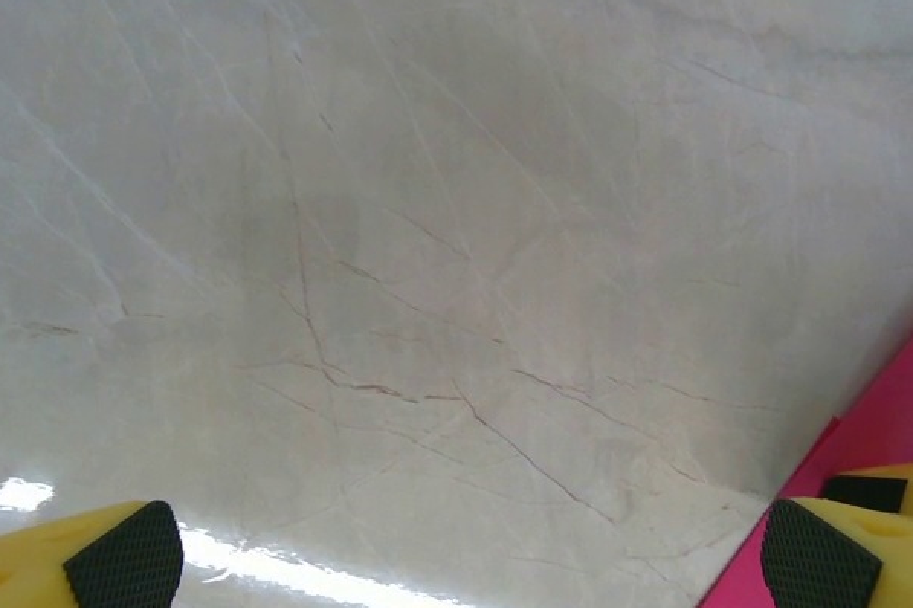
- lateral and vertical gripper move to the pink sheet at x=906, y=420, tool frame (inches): right by 5.8, down by 1.9
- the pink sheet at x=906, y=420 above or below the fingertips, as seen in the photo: above
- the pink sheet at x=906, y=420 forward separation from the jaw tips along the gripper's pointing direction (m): 0.093
